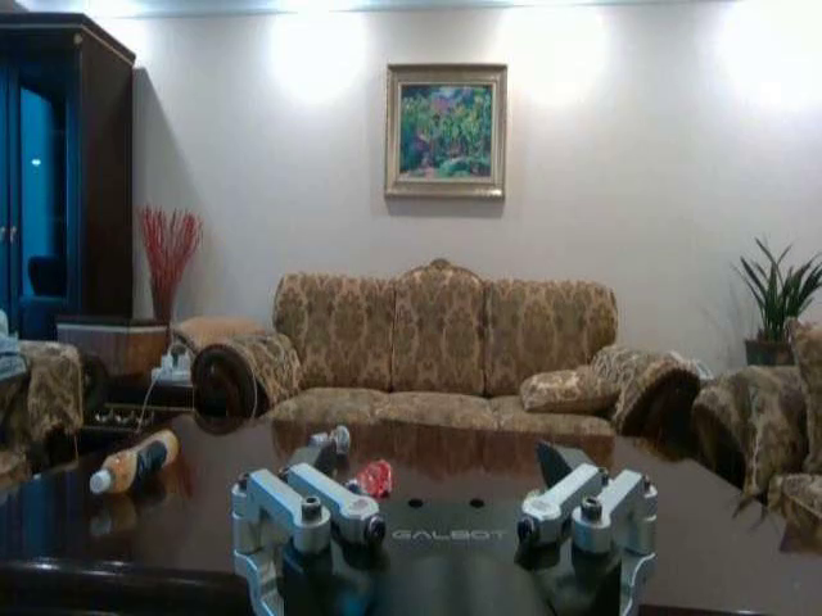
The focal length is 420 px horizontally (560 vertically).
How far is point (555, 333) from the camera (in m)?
2.370
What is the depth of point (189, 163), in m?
2.888
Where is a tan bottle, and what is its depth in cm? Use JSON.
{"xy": [126, 467], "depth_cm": 87.3}
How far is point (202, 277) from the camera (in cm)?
288.6
